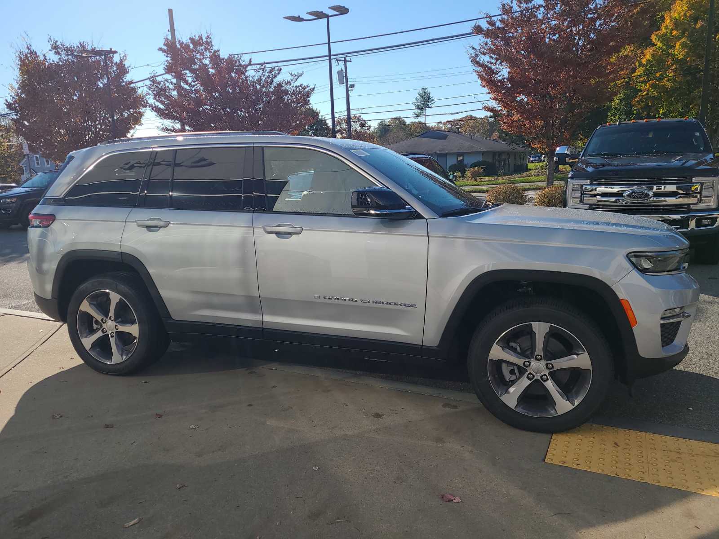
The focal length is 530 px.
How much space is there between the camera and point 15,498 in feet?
8.97

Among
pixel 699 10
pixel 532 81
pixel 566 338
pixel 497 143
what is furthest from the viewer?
pixel 497 143

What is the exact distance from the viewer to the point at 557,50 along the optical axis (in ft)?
46.0

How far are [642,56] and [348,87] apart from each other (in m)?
19.3

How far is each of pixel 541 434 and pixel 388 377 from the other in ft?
4.37

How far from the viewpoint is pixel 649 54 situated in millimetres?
29172

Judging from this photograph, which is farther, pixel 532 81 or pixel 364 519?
pixel 532 81

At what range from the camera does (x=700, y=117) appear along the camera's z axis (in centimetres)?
1775

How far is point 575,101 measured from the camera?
1516cm

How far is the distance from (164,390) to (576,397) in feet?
9.56

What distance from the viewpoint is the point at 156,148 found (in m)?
4.15

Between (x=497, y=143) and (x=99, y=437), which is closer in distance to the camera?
(x=99, y=437)

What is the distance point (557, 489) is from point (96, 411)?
9.92 feet

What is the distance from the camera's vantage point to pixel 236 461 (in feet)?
9.86

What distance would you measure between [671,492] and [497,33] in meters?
14.9

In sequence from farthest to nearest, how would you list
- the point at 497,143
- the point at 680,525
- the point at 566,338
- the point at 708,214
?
the point at 497,143 → the point at 708,214 → the point at 566,338 → the point at 680,525

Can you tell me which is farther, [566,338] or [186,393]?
[186,393]

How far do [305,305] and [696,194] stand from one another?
19.3 ft

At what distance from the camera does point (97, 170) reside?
4.30 m

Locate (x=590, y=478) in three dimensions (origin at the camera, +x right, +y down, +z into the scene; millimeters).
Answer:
(1209, 1091, 2773)

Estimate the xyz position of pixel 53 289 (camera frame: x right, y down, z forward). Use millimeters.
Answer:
(-2513, 168, 4359)

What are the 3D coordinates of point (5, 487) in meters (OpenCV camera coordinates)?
(-1.89, 1.17, 2.83)

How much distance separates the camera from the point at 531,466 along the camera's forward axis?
9.48 ft
